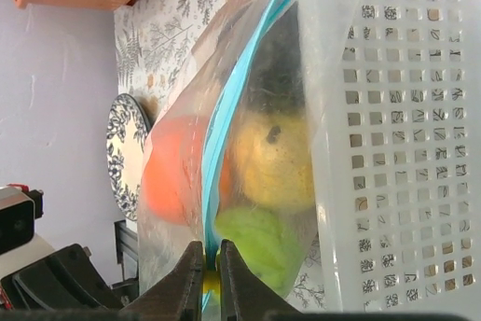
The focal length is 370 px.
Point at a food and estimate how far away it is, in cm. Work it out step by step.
Pixel: (270, 143)
Endpoints: (267, 114), (277, 208)
Apparent size = √((277 − 267)² + (208 − 114)²) = 95 px
Actual size ≈ 4.9 cm
Depth = focal length × actual size / apparent size = 370 × 4.9 / 95 = 19.1 cm
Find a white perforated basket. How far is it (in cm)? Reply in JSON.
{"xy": [414, 155], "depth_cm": 19.1}
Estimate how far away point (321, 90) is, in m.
0.174
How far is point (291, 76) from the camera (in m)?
0.179
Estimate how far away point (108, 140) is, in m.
0.707
